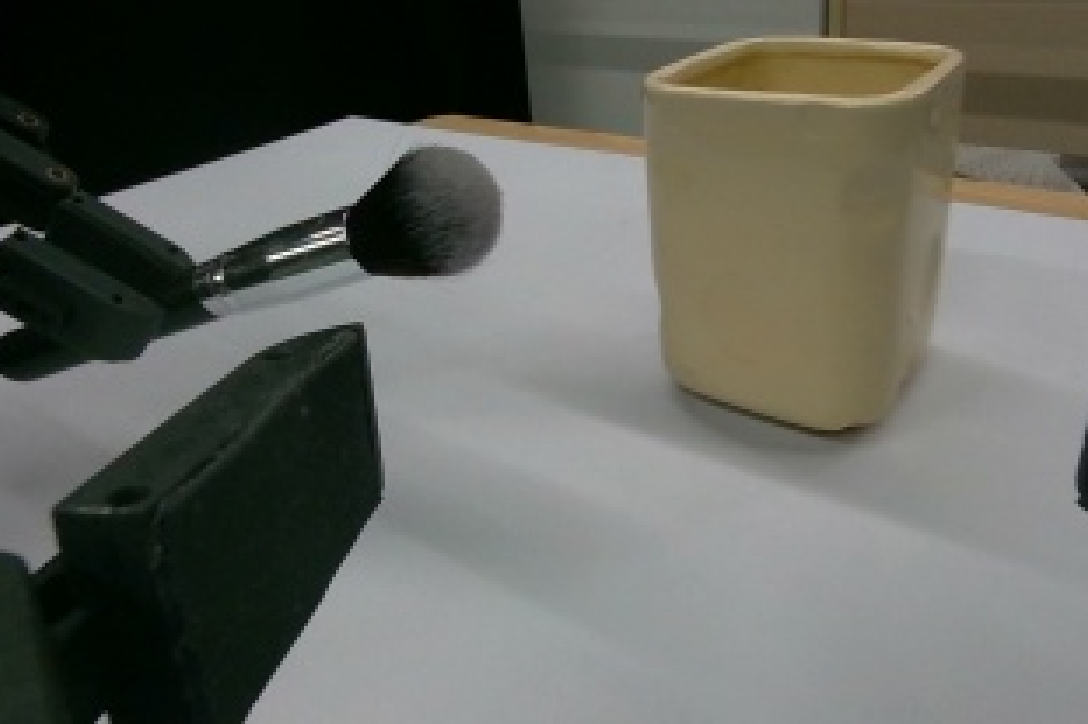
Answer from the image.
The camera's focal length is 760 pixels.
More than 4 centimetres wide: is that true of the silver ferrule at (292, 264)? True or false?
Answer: False
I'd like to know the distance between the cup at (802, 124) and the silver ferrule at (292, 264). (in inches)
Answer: It comes to 5.5 inches.
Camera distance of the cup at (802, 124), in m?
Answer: 0.193 metres, roughly.
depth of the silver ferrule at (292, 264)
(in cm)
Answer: Roughly 20.3 centimetres.
